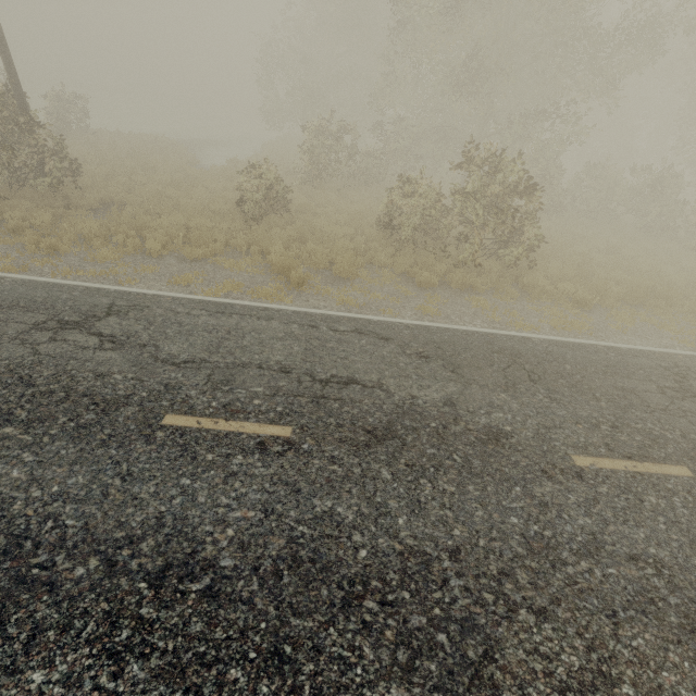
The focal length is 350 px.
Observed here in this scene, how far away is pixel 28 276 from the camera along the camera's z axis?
7707 mm

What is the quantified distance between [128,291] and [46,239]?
3627mm

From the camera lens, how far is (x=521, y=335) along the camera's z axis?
802 centimetres

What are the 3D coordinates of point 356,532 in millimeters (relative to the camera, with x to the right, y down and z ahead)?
(91, 2048, 3867)

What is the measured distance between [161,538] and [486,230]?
11005mm

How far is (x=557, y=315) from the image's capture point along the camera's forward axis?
30.8ft

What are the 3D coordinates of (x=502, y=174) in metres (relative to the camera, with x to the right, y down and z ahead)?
(4.41, -4.93, 9.90)

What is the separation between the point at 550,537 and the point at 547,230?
53.8 ft

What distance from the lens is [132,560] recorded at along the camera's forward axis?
3420mm

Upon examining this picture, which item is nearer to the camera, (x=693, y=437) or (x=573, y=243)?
(x=693, y=437)

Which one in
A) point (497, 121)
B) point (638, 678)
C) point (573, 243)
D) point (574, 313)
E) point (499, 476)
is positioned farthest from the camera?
point (497, 121)

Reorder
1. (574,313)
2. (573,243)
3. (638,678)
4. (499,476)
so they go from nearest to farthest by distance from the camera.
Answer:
(638,678)
(499,476)
(574,313)
(573,243)

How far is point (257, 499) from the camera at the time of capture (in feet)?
13.3

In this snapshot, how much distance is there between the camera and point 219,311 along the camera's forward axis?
7352mm

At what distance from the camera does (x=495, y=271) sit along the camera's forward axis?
1048 centimetres

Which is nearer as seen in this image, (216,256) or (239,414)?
(239,414)

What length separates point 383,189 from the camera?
766 inches

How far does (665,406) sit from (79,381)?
9840mm

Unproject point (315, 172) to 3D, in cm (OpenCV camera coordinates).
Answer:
(-158, -863, 1711)

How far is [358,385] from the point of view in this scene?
5832mm

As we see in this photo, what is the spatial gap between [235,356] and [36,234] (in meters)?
8.12

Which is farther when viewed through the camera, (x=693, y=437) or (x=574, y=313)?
(x=574, y=313)

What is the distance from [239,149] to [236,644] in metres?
31.8
